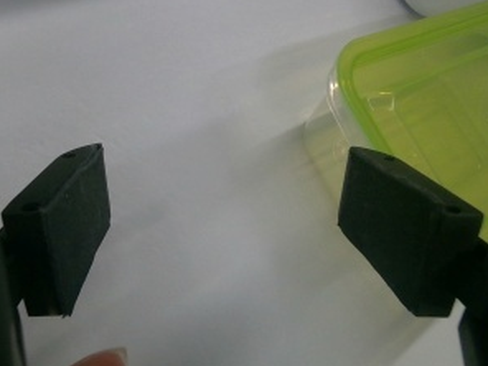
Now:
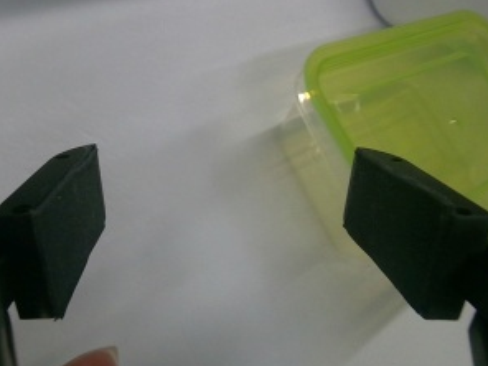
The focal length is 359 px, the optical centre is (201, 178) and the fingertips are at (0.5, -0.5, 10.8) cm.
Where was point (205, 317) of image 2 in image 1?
[220, 321]
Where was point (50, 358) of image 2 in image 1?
[58, 357]
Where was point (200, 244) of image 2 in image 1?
[215, 247]
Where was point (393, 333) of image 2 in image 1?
[422, 349]
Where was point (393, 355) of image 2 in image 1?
out of view
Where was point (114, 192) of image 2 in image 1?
[123, 190]
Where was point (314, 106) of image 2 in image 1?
[344, 102]
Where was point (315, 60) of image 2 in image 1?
[348, 54]
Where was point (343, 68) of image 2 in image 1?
[378, 62]
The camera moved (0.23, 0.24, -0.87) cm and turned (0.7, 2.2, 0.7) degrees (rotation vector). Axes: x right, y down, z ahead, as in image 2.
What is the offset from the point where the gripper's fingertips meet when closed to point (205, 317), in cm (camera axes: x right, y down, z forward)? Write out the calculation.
In image 1: (220, 321)
Lens distortion: small
With the camera's turn undone = (220, 321) rotated by (-0.7, -2.2, -0.7) degrees = (208, 326)
Disparity in y = 326 - 317 = 9 px, too small to triangulate
Estimated depth: about 15.0 cm
Right of the camera = (x - centre x) * depth / focal length = (205 - 201) * 15.0 / 359 = 0.2 cm
Down from the camera = (y - centre y) * depth / focal length = (317 - 178) * 15.0 / 359 = 5.8 cm
From the fingertips = (right, down, depth) - fingertips = (0.2, 5.8, 15.0) - (0.5, -0.5, 10.8) = (-0.3, 6.3, 4.2) cm
Between the fingers? no
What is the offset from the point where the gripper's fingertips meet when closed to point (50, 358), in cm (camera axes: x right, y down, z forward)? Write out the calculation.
In image 1: (58, 357)
Lens distortion: small
With the camera's turn undone = (58, 357) rotated by (-0.7, -2.2, -0.7) degrees = (43, 367)
Disparity in y = 367 - 358 = 9 px, too small to triangulate
Estimated depth: about 12.9 cm
Right of the camera = (x - centre x) * depth / focal length = (50 - 201) * 12.9 / 359 = -5.4 cm
Down from the camera = (y - centre y) * depth / focal length = (358 - 178) * 12.9 / 359 = 6.5 cm
From the fingertips = (right, down, depth) - fingertips = (-5.4, 6.5, 12.9) - (0.5, -0.5, 10.8) = (-5.9, 7.0, 2.1) cm
Between the fingers? no
